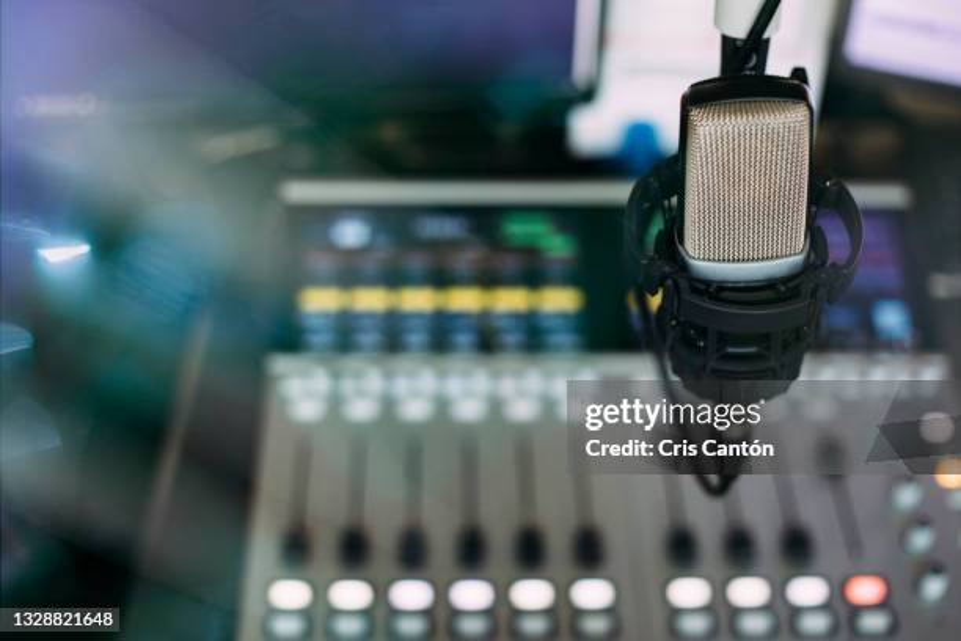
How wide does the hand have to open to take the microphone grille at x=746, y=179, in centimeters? 5.0
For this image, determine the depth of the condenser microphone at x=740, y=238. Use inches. 27.5
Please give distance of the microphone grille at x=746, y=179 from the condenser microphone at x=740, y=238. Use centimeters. 2.4
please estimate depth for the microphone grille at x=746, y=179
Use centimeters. 69.3
